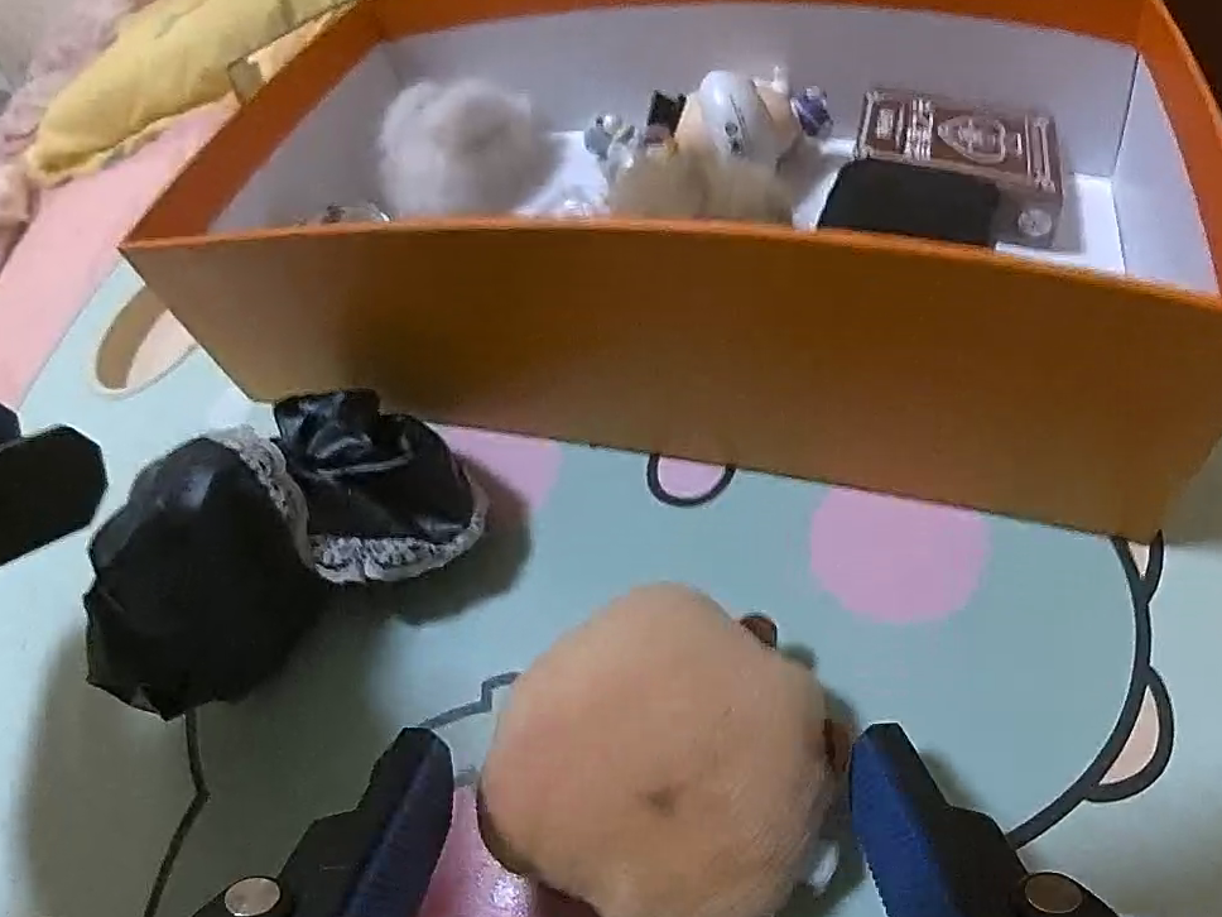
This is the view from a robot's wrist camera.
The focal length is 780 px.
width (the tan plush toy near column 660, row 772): 54 mm
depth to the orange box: 113 mm
